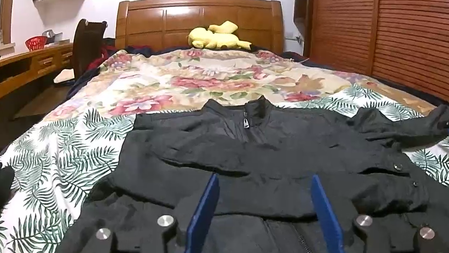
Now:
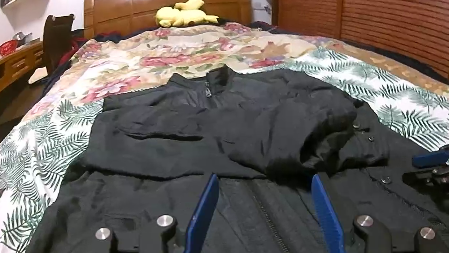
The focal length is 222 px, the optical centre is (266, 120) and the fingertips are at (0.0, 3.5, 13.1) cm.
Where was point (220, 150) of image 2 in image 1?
[264, 187]
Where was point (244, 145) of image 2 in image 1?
[287, 182]
